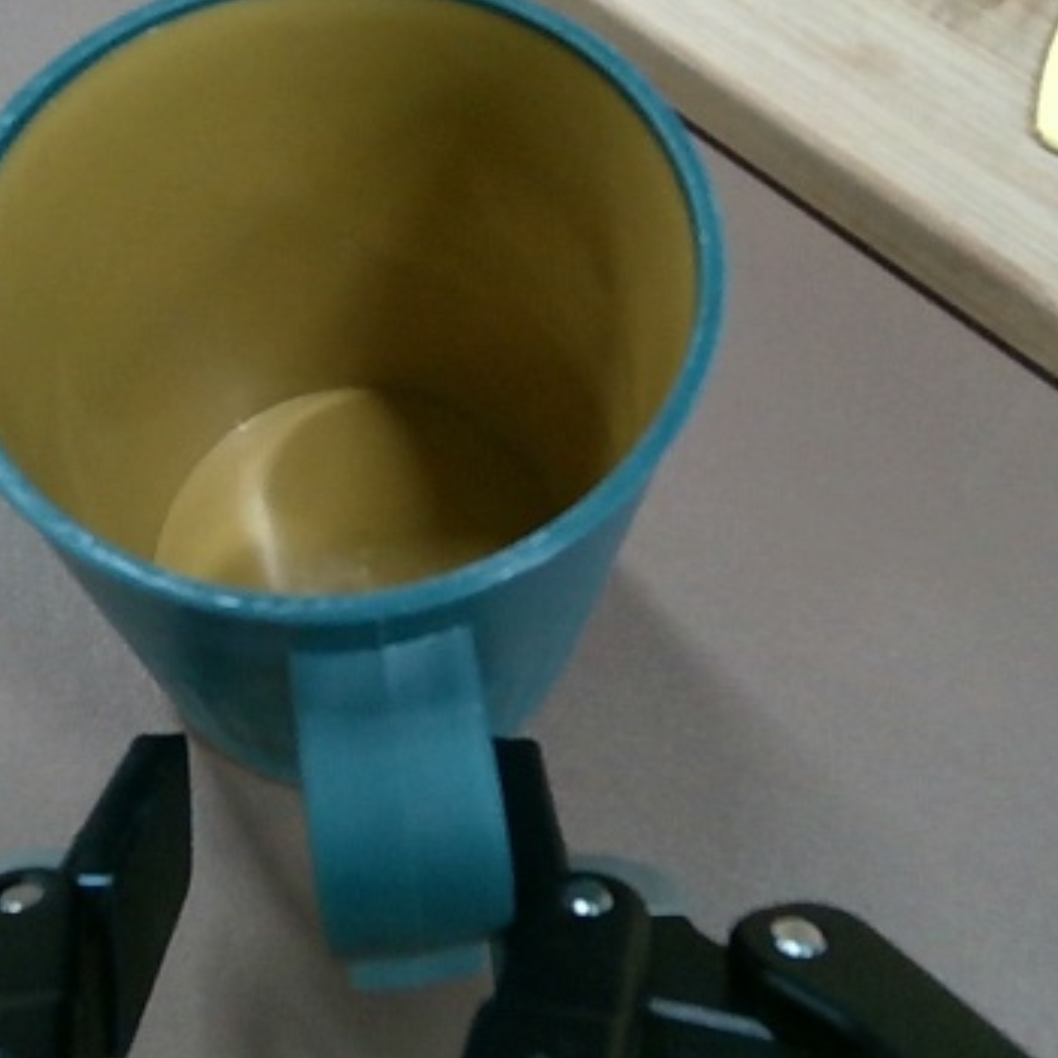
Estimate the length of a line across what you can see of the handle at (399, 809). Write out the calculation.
Physical size ~ 1.8 cm
Endpoints: (305, 823), (500, 795)
Size in pixels = sqrt((500 - 305)**2 + (823 - 795)**2) = 197 px
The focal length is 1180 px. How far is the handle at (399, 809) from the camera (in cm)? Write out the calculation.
Distance from the camera = focal length * physical size / size in pixels = 1180 * 1.8 / 197 = 10.8 cm
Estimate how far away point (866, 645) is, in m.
0.198
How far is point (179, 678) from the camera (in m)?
0.132
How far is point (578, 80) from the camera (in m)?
0.131
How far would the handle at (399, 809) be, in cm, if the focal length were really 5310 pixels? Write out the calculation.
Distance from the camera = focal length * physical size / size in pixels = 5310 * 1.8 / 197 = 48.5 cm
